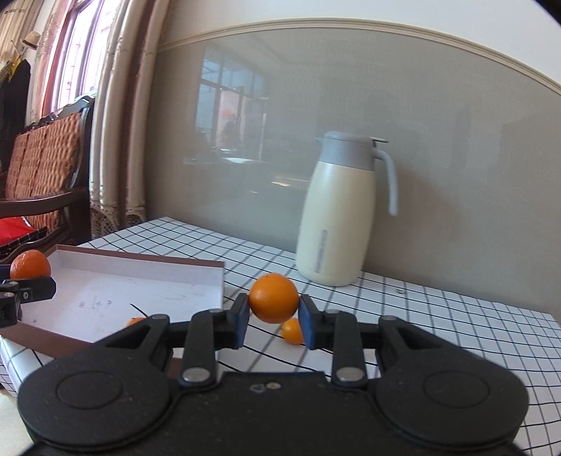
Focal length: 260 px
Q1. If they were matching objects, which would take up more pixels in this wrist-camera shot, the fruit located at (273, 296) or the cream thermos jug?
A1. the fruit

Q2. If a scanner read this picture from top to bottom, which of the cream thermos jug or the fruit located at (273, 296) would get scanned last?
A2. the fruit

